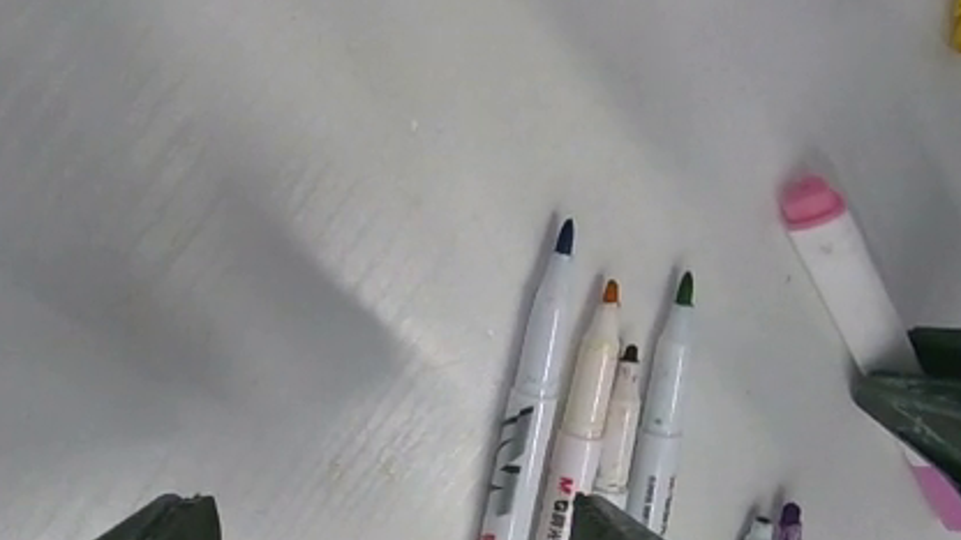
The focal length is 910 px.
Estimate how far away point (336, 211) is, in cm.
16.6
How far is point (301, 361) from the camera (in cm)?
17.3
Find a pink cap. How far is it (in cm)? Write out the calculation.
Location: (814, 204)
Edge pixels: (782, 210), (837, 192)
Span in pixels = √((837 - 782)² + (210 - 192)²) = 58 px
Physical span ≈ 1.3 cm
Depth = focal length · physical span / span in pixels = 910 · 1.3 / 58 = 20.4 cm
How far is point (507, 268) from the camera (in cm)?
18.3
